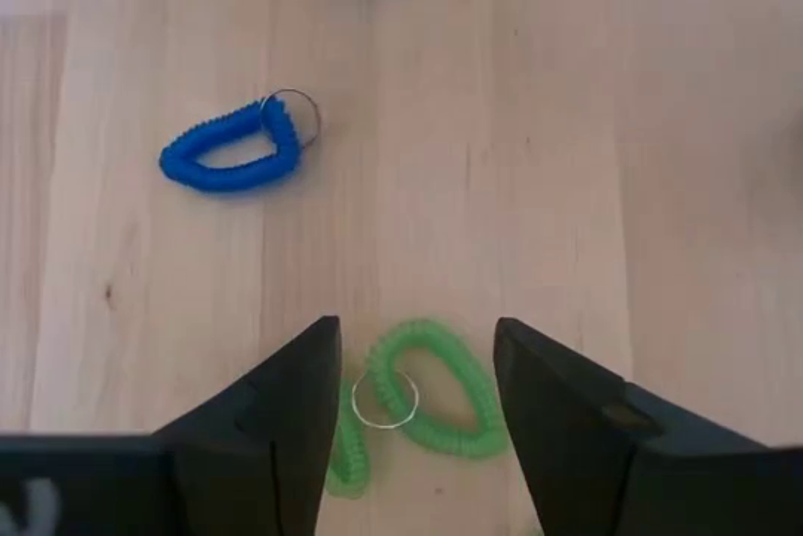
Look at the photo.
Lateral offset direction of the blue spring keychain relative to the TCP: left or right?
=> left
How far does the camera sit from the blue spring keychain? Measure in centimeters.
=> 19.4
Up or down, and how much, to bring the fingers in line with the blue spring keychain in the wrist camera picture? Measure in centimeters. Positive means down.
=> -4.4
